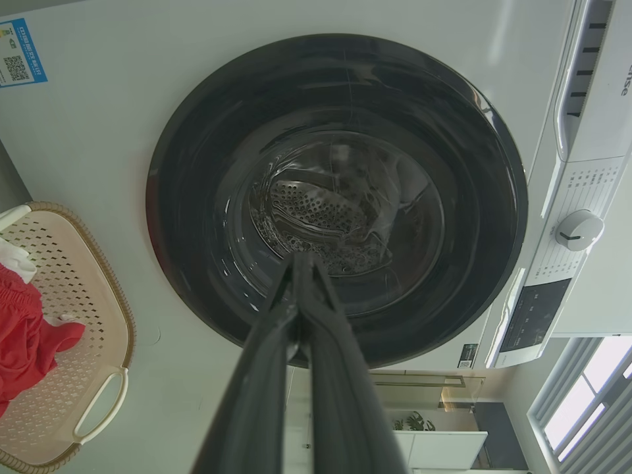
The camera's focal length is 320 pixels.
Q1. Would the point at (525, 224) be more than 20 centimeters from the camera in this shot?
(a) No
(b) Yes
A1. b

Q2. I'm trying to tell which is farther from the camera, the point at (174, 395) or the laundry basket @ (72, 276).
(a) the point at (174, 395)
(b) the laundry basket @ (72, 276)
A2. a

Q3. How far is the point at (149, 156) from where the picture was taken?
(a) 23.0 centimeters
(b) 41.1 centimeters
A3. b

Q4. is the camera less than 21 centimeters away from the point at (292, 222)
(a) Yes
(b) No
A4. b

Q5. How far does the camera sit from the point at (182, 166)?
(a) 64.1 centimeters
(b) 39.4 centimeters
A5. b

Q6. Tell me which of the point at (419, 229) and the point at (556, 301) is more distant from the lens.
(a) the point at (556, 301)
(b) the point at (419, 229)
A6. a

